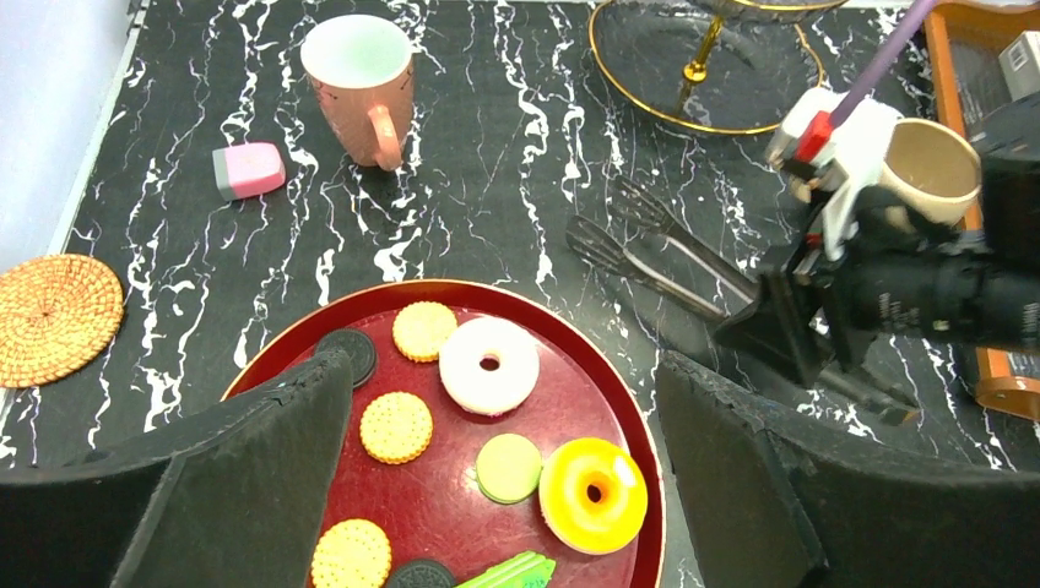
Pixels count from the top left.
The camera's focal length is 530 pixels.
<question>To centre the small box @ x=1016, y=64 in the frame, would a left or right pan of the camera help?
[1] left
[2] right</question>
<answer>[2] right</answer>
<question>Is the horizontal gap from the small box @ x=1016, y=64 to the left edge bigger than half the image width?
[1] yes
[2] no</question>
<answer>[1] yes</answer>
